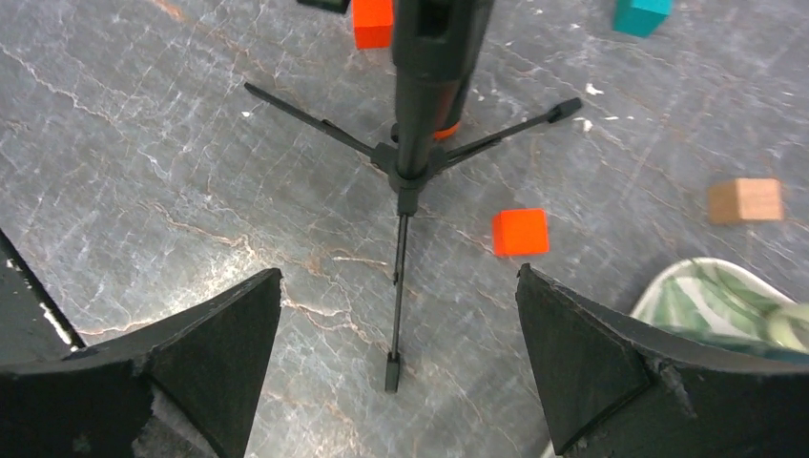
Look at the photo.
(1) If you were aiming the camera, would you swing it left or right to put the wooden block near [745, 197] dead centre?
Solution: Right
(2) If the orange cube near [518, 224] and the wooden block near [745, 197] were packed in a box in reverse order from how the photo shows them, which side would the wooden block near [745, 197] be on, right or left?
Solution: Left
